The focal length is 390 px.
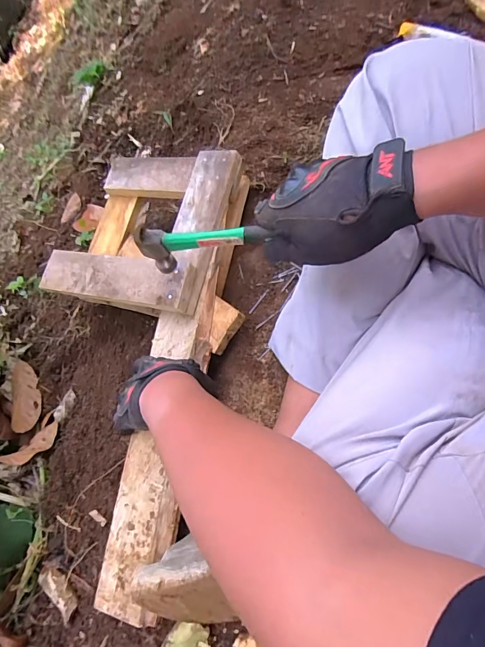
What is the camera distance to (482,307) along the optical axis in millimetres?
375

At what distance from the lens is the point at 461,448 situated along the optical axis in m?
0.276

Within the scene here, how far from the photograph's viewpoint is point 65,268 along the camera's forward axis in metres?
0.565

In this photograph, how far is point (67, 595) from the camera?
1.712 feet

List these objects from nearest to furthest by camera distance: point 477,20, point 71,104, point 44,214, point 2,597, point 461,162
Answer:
point 461,162 < point 2,597 < point 477,20 < point 44,214 < point 71,104

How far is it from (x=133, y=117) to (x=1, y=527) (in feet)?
2.993

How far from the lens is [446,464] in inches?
10.48

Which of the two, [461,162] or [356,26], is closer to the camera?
[461,162]

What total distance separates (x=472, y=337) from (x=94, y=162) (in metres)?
0.956

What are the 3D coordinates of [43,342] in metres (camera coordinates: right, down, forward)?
(-0.359, 0.034, 0.703)

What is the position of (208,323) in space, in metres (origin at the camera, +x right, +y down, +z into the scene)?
(-0.044, 0.000, 0.512)

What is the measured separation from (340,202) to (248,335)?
27.8 cm

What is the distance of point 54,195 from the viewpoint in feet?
3.478

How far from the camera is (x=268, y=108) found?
0.671 m

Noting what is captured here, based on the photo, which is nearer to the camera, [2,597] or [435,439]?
[435,439]

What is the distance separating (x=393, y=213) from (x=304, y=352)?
0.195 m

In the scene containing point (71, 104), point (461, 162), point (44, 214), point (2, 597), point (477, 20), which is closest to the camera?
point (461, 162)

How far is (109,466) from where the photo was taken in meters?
0.553

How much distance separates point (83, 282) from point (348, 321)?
36.0 centimetres

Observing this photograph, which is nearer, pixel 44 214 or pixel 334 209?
pixel 334 209

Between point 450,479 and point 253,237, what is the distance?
0.873 feet

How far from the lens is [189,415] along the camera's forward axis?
0.313 m

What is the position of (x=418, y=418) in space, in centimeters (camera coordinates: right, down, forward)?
(13.2, 7.1, 29.1)
